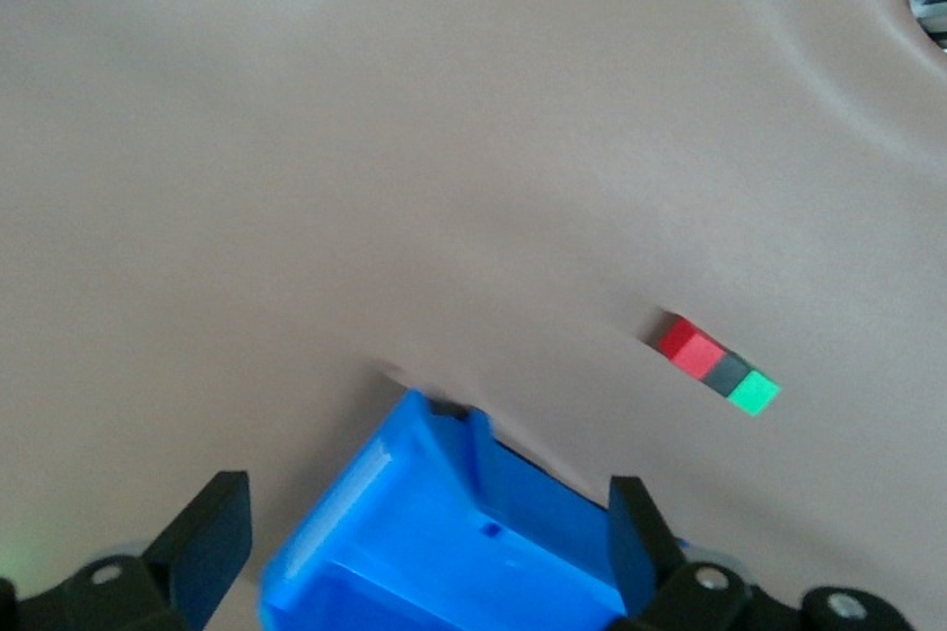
How far am I from the small bright green solid cube at (752, 395), measured at the fingertips?

17.3 inches.

how far left-right is the red cube at (692, 351) relative to the hand

7.8 inches to the right.

